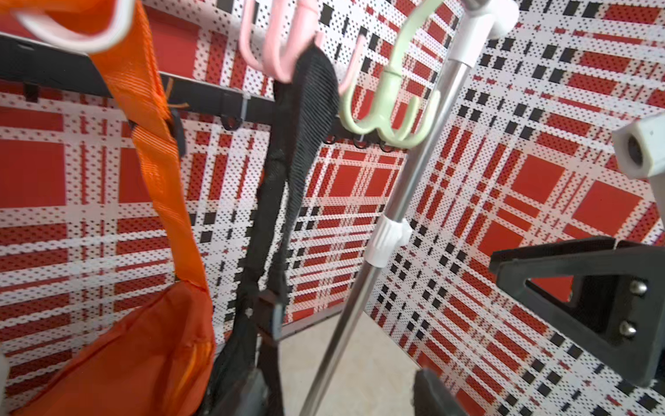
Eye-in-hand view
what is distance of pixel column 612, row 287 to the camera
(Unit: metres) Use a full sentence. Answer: From where the picture was taken, pixel column 612, row 287 is about 0.160 m away.
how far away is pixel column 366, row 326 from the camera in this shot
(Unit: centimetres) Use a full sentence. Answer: The distance from the camera to pixel column 366, row 326 is 77.4 cm.
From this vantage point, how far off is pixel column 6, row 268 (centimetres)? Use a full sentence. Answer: The range from the camera to pixel column 6, row 268 is 32.8 cm.
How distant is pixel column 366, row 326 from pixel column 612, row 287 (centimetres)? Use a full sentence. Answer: The straight-line distance between pixel column 612, row 287 and pixel column 366, row 326 is 66.7 cm.
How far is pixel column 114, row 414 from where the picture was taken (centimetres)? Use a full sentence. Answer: The camera is separated from pixel column 114, row 414 by 23.7 cm.
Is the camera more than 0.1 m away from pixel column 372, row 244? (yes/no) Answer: yes
